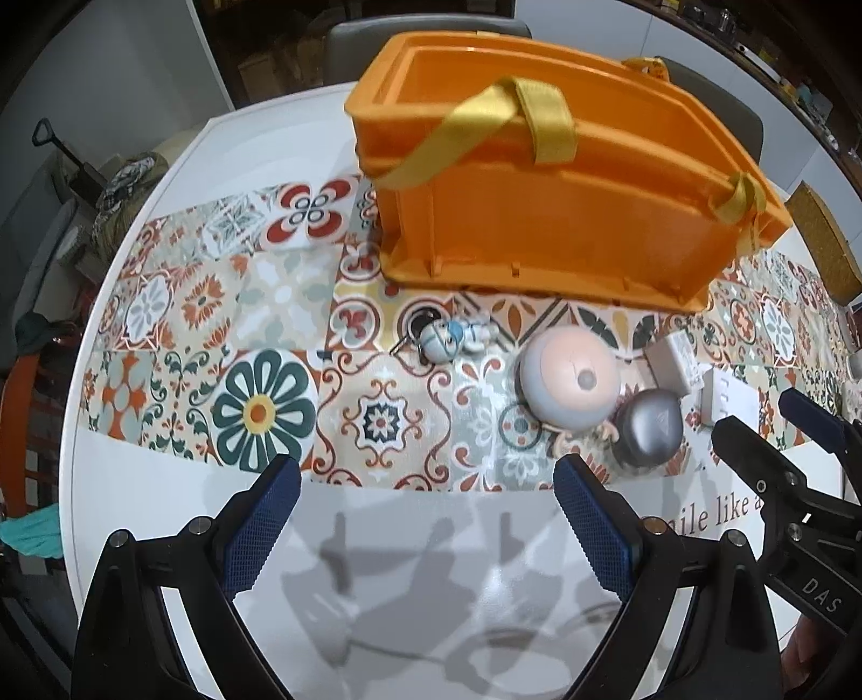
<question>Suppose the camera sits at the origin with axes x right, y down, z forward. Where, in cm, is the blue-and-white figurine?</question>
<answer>(1.1, -1.7, 20.4)</answer>
